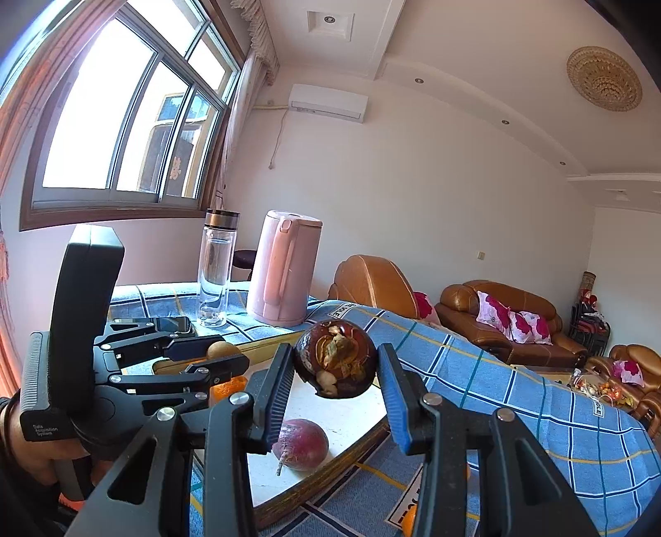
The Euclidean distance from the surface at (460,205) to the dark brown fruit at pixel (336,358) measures 292 centimetres.
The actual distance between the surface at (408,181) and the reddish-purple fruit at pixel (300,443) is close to 268 centimetres.
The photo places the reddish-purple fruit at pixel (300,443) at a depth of 18 centimetres.
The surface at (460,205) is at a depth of 249 centimetres.
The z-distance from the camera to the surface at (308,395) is 31 centimetres.
